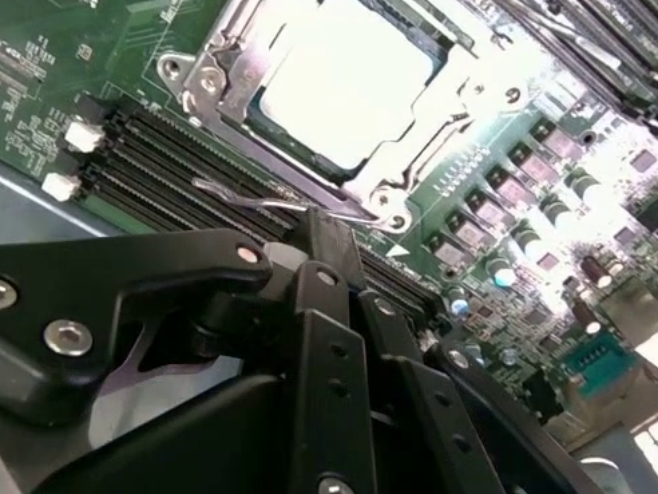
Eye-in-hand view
Measured across, the cpu comes to forty-four millimetres.
Measured from the camera, the cpu is one hundred sixty-two millimetres away.
